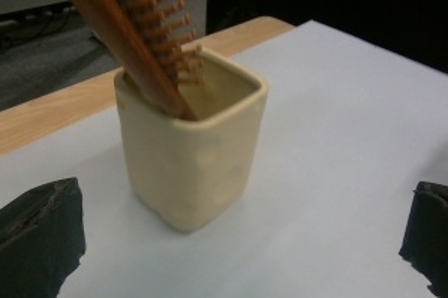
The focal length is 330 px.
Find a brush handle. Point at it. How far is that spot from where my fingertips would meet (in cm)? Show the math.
Where the fingertips would meet: pixel (240, 201), depth ≈ 11.4 cm
Brush handle: pixel (120, 29), depth ≈ 13.7 cm
Ahead = object depth - fingertip depth = 13.7 - 11.4 = 2.3 cm
Right of the fingertips ≈ -4.9 cm
Down from the fingertips ≈ -7.2 cm
Distance = sqrt(ahead^2 + right^2 + down^2) = sqrt(2.3^2 + (-4.9)^2 + (-7.2)^2) = 9.0 cm
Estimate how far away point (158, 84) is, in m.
0.162
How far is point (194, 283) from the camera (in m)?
0.233
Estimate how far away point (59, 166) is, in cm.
29.9
